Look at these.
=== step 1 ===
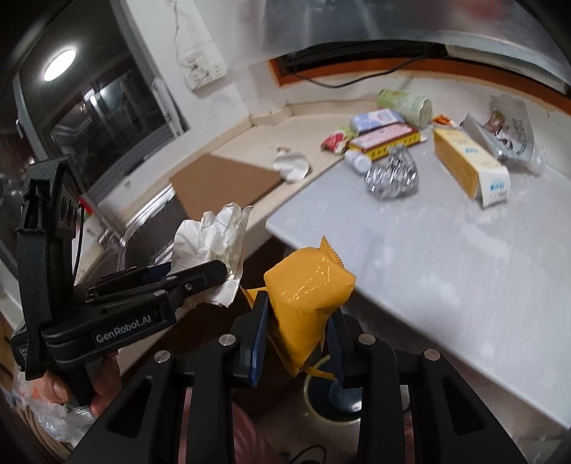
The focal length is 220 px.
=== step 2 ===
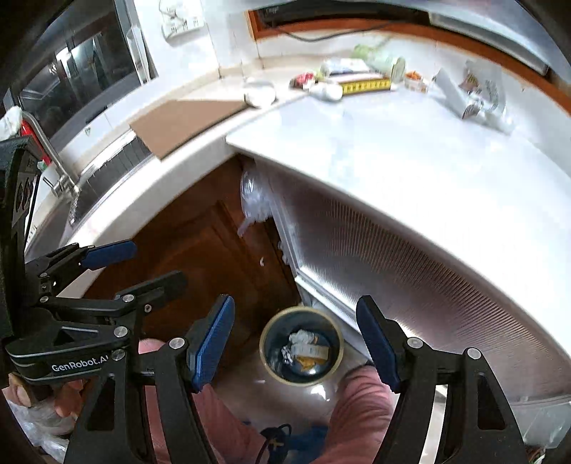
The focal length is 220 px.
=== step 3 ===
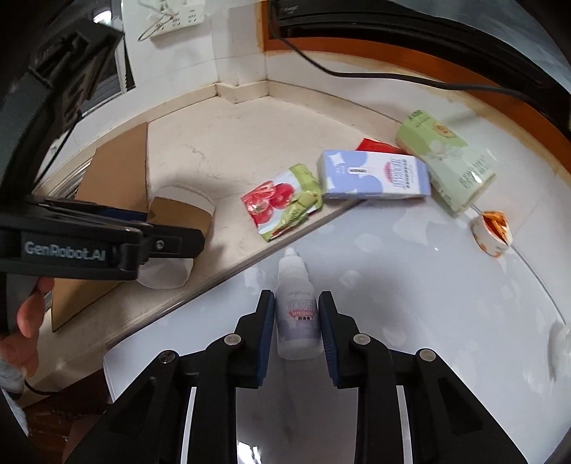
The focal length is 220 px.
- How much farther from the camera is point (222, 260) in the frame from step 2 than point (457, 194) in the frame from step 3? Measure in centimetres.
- 25.6 cm.
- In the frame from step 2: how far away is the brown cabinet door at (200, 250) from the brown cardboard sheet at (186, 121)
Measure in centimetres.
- 23.2 cm.
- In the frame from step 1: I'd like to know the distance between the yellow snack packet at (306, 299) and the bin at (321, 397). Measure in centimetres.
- 77.9 cm.
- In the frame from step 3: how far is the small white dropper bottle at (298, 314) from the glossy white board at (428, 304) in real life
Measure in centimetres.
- 9.9 cm.
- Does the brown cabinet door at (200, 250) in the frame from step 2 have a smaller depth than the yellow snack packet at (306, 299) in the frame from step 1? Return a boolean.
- False
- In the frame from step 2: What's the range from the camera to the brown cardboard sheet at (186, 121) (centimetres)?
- 32.0 cm.
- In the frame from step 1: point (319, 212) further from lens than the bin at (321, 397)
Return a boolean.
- False
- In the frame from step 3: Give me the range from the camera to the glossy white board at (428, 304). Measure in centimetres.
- 13.3 cm.
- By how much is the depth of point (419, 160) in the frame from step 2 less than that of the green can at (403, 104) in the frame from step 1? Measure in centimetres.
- 14.6 cm.
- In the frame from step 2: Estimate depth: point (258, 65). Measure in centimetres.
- 55.0 cm.
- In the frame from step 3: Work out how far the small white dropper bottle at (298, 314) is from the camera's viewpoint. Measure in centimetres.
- 10.5 cm.
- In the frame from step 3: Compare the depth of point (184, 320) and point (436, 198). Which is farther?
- Point (436, 198).
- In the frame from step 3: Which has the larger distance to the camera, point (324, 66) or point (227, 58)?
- Point (227, 58).
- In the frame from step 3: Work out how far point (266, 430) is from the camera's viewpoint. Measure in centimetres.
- 9.2 cm.
